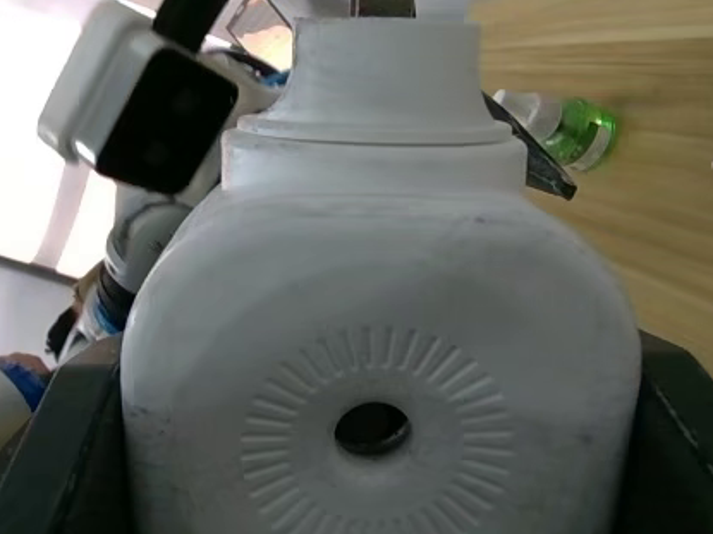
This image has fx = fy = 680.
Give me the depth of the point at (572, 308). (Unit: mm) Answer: 70
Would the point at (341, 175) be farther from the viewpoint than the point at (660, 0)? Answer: No.
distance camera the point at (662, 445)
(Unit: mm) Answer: 72
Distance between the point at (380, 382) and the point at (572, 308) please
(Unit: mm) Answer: 21
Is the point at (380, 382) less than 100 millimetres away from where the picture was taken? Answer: Yes.
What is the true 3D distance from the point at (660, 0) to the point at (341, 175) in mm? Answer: 436
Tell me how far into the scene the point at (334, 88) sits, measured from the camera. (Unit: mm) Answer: 74
